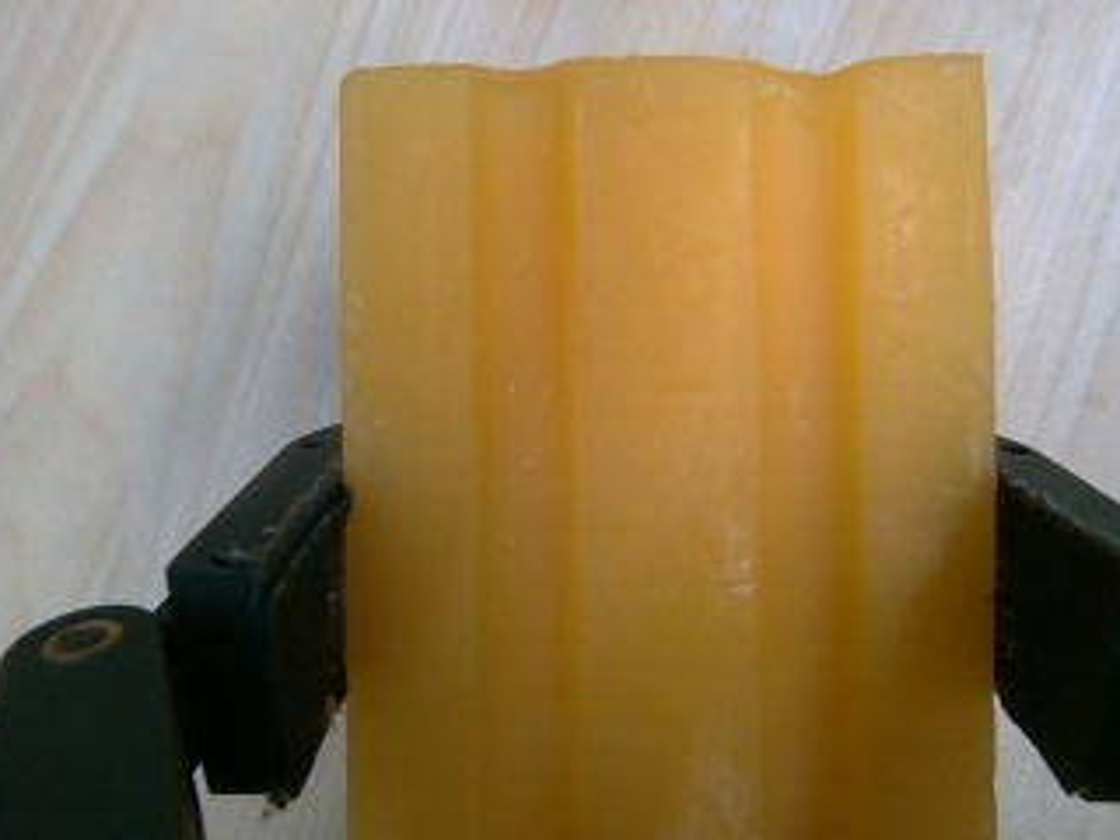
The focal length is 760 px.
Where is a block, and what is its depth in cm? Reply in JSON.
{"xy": [666, 456], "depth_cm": 7.6}
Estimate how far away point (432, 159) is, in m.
0.08
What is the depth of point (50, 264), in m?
0.14
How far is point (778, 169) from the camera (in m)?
0.08
